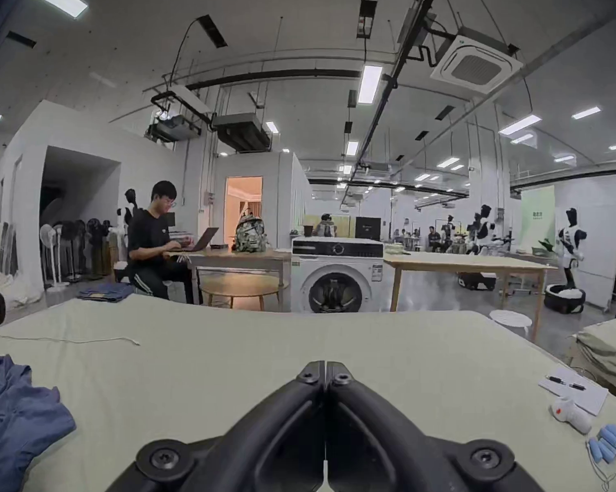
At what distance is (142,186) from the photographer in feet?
14.65

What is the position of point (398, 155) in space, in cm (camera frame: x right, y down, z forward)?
(341.7, -357.2, 814.3)

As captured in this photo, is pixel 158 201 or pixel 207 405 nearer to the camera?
pixel 207 405

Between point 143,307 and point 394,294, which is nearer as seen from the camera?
point 143,307

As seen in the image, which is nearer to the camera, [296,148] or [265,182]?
[265,182]

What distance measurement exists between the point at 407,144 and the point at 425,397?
30.783 feet

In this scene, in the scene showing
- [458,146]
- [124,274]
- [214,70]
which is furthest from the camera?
[458,146]

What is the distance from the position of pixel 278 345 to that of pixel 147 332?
450 millimetres

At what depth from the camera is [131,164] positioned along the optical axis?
4068 millimetres

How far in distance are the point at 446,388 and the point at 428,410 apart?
9.9 cm

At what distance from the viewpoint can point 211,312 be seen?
888mm

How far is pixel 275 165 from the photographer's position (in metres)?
6.28

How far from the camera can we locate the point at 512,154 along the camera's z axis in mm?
5774

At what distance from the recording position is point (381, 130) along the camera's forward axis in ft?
26.23

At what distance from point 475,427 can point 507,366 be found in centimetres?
29.3

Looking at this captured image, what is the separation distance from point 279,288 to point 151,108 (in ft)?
20.36

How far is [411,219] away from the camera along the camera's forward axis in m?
7.55

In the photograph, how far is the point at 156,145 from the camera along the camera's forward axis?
480.0 centimetres

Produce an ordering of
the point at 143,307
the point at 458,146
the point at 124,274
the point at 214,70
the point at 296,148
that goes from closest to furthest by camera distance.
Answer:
the point at 143,307 → the point at 124,274 → the point at 214,70 → the point at 458,146 → the point at 296,148

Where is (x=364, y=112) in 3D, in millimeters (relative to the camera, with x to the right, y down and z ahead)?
(1822, -4551, 6960)

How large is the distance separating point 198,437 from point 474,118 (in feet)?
26.07

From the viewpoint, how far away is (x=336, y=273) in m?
1.45

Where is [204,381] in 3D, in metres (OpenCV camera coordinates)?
(-0.245, 0.306, 0.445)
